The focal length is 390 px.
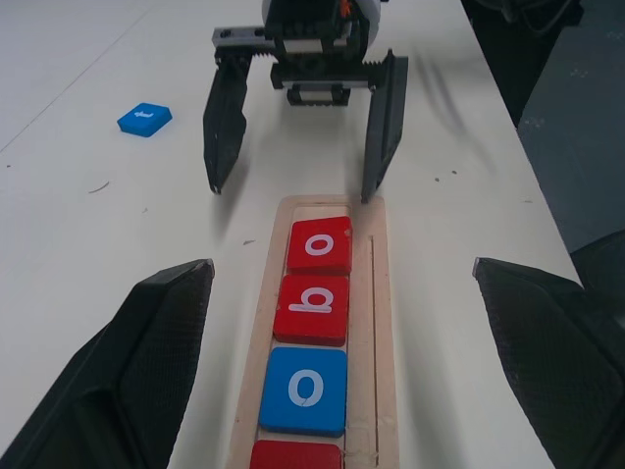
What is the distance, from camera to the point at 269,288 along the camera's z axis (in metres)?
0.20

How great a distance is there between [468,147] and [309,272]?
155 millimetres

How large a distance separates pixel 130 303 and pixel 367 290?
5.39 inches

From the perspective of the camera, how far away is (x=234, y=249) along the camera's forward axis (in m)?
0.22

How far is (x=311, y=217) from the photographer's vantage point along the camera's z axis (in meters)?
0.23

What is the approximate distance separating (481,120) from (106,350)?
0.30 metres

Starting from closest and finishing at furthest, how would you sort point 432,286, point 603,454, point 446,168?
point 603,454 → point 432,286 → point 446,168

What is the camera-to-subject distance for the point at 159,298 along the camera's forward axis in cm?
7.4

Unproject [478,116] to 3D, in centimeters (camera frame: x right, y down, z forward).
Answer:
(12.8, -9.1, 29.6)

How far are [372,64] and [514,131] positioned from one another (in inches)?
5.44

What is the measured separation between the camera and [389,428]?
151mm

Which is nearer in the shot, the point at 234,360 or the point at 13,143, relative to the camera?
the point at 234,360

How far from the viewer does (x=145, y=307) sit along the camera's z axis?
0.07 m

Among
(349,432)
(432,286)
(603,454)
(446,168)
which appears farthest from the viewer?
(446,168)

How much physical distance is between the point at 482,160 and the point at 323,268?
14.4 cm

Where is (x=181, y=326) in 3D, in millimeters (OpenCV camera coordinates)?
(-28, 19, 81)

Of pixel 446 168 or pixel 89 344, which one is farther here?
pixel 446 168

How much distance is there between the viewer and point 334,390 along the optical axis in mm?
153

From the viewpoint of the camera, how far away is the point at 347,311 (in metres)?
0.18

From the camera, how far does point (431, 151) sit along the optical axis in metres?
0.27

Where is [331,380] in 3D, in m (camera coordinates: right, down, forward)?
(0.008, 0.059, 0.157)

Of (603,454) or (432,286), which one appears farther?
(432,286)

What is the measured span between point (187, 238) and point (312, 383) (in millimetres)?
118
